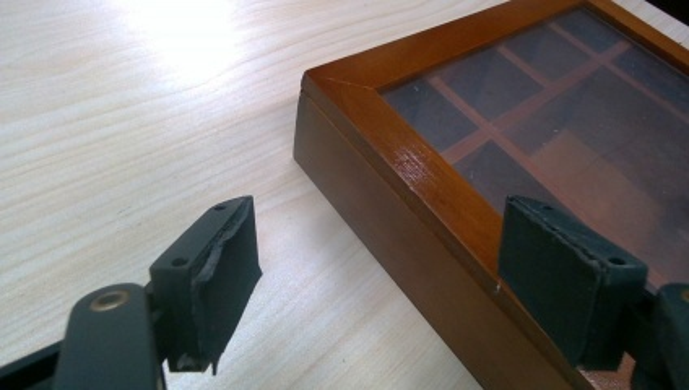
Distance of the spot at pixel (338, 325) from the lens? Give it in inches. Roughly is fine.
From the lens, the spot at pixel (338, 325) is about 6 inches away.
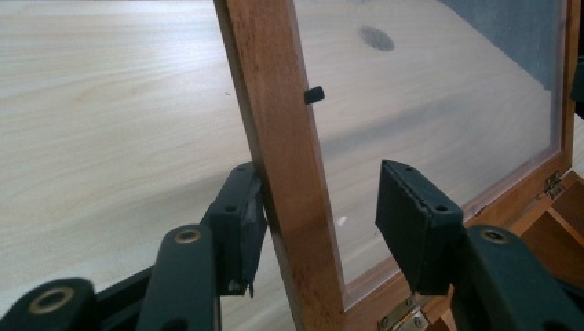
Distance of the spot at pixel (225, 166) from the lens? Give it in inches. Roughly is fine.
From the lens, the spot at pixel (225, 166) is about 8 inches away.
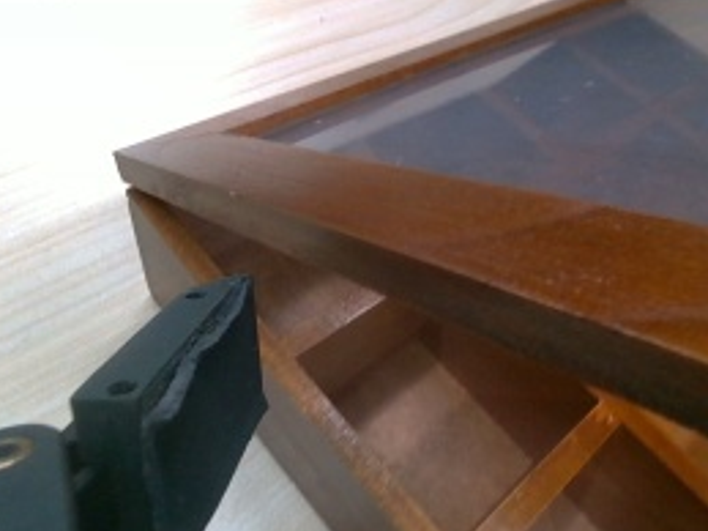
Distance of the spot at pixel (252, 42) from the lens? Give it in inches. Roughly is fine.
From the lens, the spot at pixel (252, 42) is about 12 inches away.
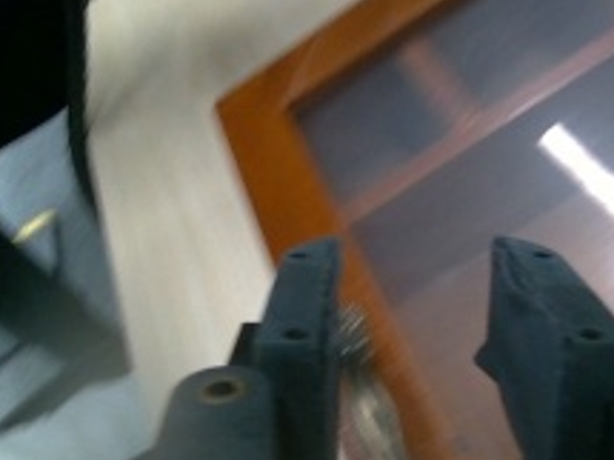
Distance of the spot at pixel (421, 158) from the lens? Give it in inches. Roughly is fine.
From the lens, the spot at pixel (421, 158) is about 9 inches away.
